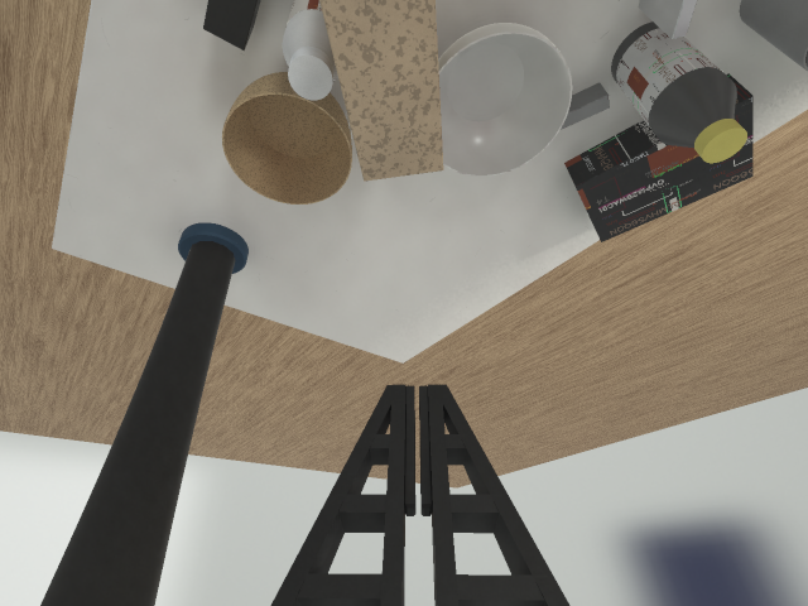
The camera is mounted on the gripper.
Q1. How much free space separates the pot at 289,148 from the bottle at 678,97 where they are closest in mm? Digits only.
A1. 267

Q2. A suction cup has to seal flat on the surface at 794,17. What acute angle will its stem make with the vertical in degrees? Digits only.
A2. 89

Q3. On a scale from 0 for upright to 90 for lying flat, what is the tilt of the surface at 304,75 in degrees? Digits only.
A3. 90

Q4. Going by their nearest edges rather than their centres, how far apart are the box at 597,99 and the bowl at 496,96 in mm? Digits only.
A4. 16

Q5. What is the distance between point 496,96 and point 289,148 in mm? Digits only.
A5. 233

